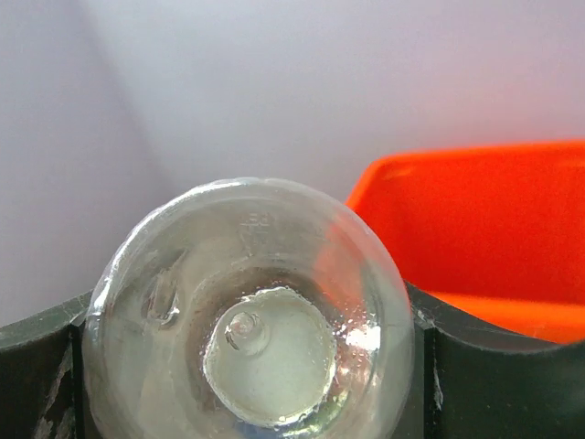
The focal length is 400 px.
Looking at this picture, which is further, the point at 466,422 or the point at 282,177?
the point at 282,177

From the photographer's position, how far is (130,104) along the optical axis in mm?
902

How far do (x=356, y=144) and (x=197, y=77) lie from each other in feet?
1.138

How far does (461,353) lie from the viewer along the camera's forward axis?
6.9 cm

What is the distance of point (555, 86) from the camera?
1.673ft

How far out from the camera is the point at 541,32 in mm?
487

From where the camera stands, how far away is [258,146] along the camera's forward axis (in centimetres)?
80.0

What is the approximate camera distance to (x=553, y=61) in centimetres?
49.7

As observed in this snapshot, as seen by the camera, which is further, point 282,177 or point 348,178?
point 282,177

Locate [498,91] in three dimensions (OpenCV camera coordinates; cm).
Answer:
(27.9, -17.3, 54.3)

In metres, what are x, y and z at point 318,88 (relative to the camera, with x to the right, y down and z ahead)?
(0.043, -0.220, 0.666)

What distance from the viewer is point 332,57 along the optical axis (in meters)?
0.627

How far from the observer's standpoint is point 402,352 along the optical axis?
9.8cm

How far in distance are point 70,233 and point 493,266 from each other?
780 millimetres

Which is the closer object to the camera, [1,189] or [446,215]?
[446,215]

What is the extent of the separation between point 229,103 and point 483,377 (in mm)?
771

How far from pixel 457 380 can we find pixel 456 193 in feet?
1.755

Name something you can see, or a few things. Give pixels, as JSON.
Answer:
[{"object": "clear bottle", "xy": [249, 310]}]
